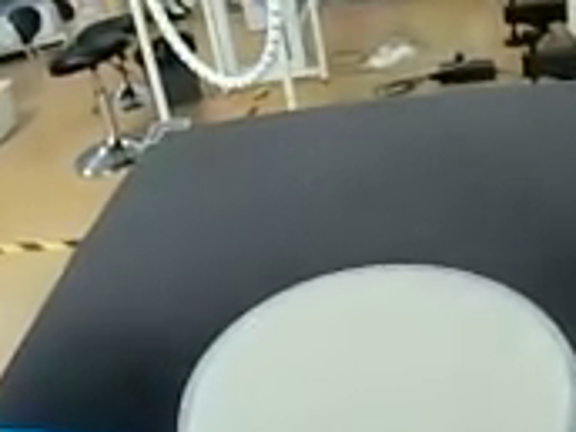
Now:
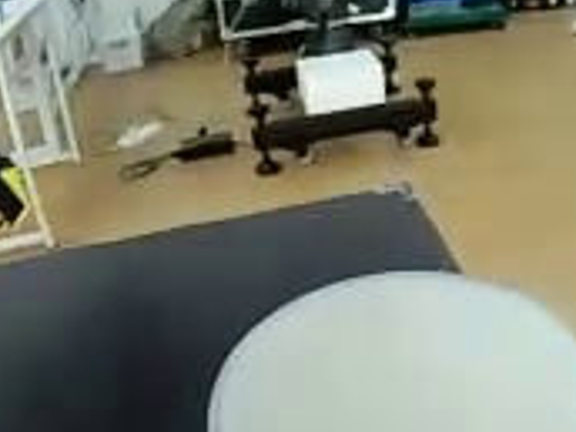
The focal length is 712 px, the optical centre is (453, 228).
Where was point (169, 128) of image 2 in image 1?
[422, 53]
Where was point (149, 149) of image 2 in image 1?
[403, 70]
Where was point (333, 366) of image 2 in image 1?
moved
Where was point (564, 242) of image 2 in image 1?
out of view
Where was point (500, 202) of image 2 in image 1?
out of view
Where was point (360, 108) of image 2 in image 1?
out of view
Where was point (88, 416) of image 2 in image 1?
out of view
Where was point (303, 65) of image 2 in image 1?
out of view
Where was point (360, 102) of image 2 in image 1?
out of view
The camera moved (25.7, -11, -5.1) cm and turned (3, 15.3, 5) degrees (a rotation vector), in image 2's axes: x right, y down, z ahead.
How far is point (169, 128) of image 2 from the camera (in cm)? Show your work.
Match in image 1: (422, 53)
Lens distortion: too large to triangulate
Depth ≈ 286.2 cm
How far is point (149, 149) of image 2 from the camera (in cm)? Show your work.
Match in image 1: (403, 70)
Lens distortion: too large to triangulate
Depth ≈ 270.0 cm
